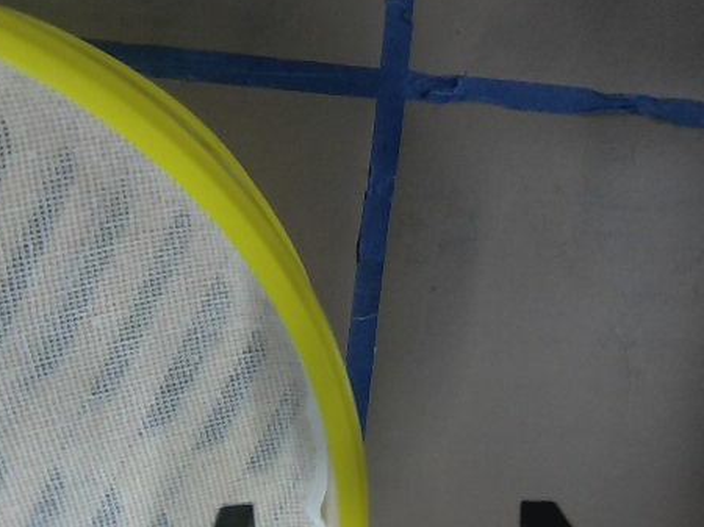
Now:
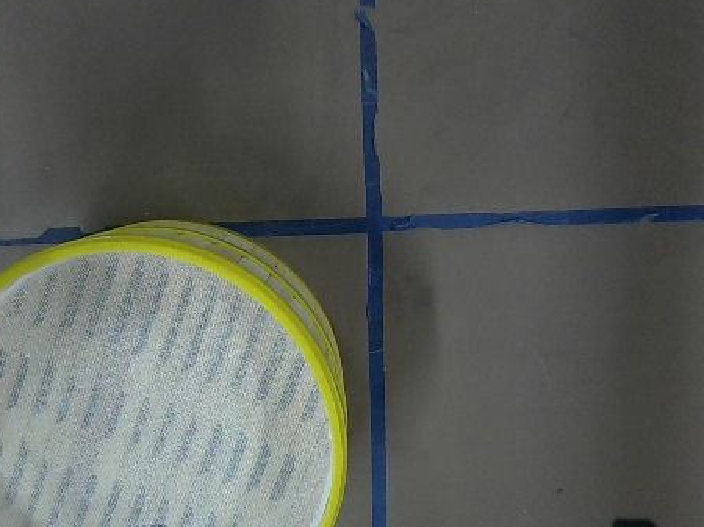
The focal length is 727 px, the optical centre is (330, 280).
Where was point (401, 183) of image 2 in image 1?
[451, 11]
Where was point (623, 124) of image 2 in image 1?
out of view
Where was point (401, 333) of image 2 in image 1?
[411, 290]
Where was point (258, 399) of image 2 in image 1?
[155, 424]
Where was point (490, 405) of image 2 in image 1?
[536, 419]
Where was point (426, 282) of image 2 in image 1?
[467, 202]
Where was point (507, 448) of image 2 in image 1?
[551, 486]
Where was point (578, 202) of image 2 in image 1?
out of view
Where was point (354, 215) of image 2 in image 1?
[357, 60]
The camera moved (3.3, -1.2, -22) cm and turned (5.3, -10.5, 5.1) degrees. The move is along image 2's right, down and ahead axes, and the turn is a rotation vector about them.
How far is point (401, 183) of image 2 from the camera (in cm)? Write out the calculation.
Match in image 1: (451, 11)
Lens distortion: small
Without the rotation = (451, 11) rotated by (-5.3, 10.5, -5.1) degrees = (565, 59)
Disparity in x = 565 - 401 = 164 px
Pixels from centre = 565 - 330 = 235 px
Depth = (focal length × move right - pixels from centre × move ahead) / disparity = (727 × 3.3 - 235 × (-22)) / 164 = (2399.1 - (-5170)) / 164 = 7569.1 / 164 = 46.2 cm
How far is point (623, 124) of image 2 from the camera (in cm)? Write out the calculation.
Match in image 1: out of view, so can't triangulate
Estimated depth ≈ 45.5 cm
